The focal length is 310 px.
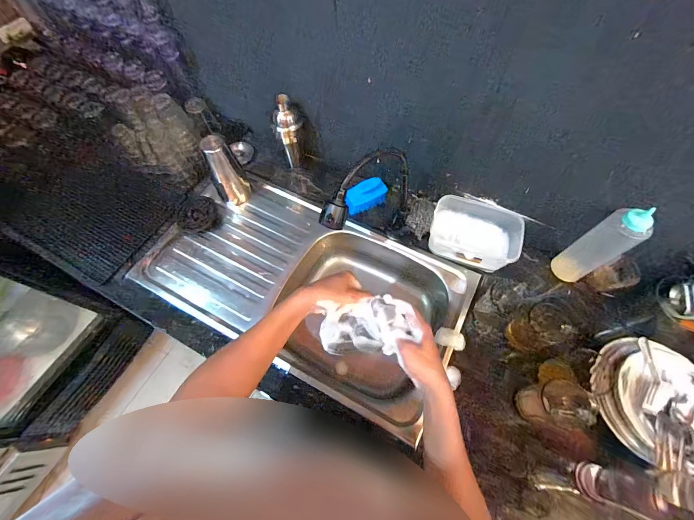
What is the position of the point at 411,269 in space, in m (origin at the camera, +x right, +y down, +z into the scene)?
(0.171, 0.025, 0.811)

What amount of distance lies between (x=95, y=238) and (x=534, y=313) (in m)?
1.071

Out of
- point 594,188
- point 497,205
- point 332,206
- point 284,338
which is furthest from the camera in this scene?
point 497,205

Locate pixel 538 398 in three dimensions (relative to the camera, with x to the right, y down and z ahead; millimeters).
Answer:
(373, 269, 597)

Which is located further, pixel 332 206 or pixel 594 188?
pixel 594 188

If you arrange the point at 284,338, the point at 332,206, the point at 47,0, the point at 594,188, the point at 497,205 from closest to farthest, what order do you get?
1. the point at 284,338
2. the point at 332,206
3. the point at 594,188
4. the point at 497,205
5. the point at 47,0

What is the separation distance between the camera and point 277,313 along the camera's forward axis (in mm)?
442

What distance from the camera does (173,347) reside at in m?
1.513

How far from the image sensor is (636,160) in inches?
21.46

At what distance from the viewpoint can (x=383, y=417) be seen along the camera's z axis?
625 mm

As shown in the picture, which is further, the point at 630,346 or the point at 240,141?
the point at 240,141

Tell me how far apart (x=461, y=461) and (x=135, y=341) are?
150.8 cm

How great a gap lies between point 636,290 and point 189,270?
1011 millimetres

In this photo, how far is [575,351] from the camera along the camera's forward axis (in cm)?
60.1

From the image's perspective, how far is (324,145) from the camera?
2.908 ft

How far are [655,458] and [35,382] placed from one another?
176.7 centimetres

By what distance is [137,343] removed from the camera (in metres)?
1.418

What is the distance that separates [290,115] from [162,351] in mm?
1319

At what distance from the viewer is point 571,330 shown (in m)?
0.607

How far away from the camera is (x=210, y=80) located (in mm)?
833

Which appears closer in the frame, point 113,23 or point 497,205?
point 497,205

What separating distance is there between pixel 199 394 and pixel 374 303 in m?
0.265

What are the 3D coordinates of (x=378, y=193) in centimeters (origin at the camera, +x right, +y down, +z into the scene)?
(8.4, -17.6, 81.6)
